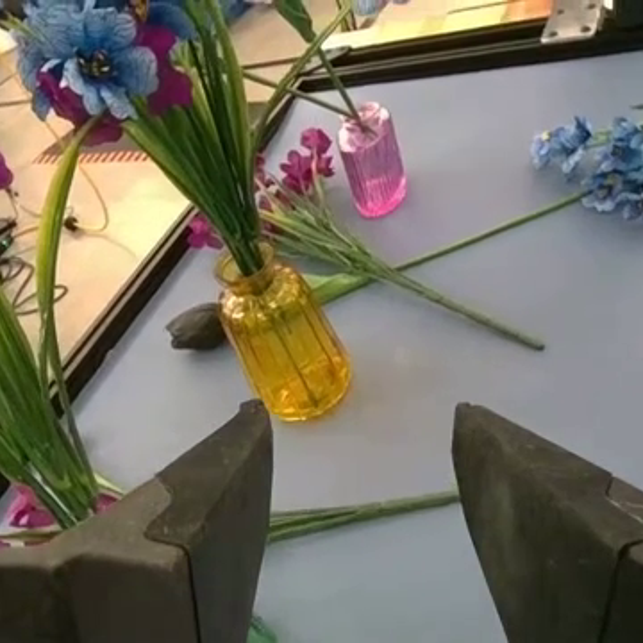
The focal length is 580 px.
**When you look at this picture and think about how far things are from the camera, which would you say is nearer, the yellow vase or the magenta sprig?**
The yellow vase sits closer.

**Any idea how wide the yellow vase is?**
roughly 5.7 centimetres

**How far into the scene is the dark bud, counting from the camera?**
Roughly 43.7 centimetres.

